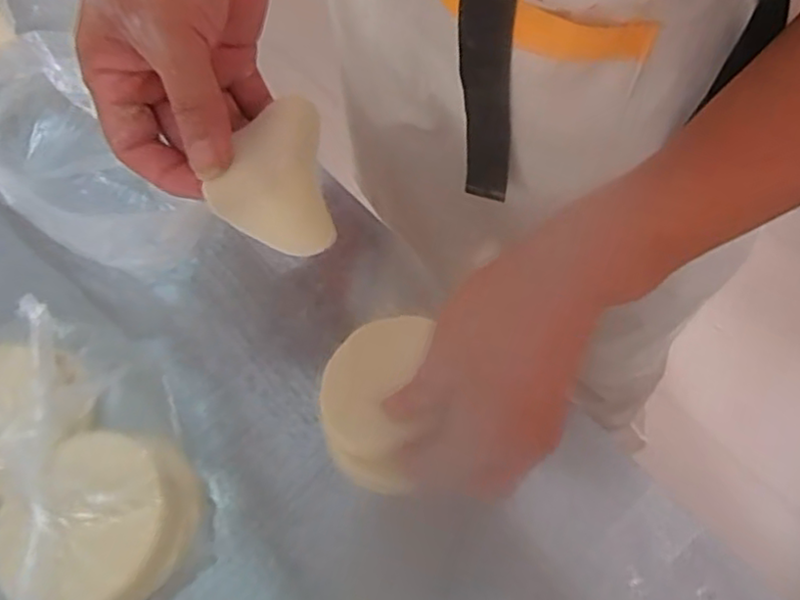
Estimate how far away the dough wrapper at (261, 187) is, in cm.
33.1
